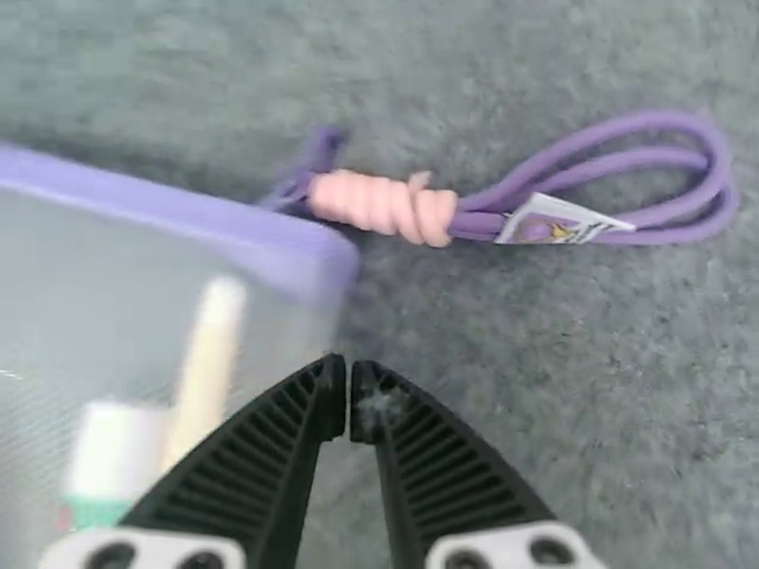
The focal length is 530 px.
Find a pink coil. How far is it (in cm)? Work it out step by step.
Location: (386, 206)
Endpoints: (309, 188), (453, 213)
Size in the image = sqrt((453 - 309)^2 + (213 - 188)^2) = 146 px
Actual size ≈ 4.4 cm
Depth = focal length * actual size / size in the image = 530 * 4.4 / 146 = 16.0 cm
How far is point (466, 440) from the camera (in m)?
0.10
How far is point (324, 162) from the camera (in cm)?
16.9
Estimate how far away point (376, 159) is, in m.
0.17
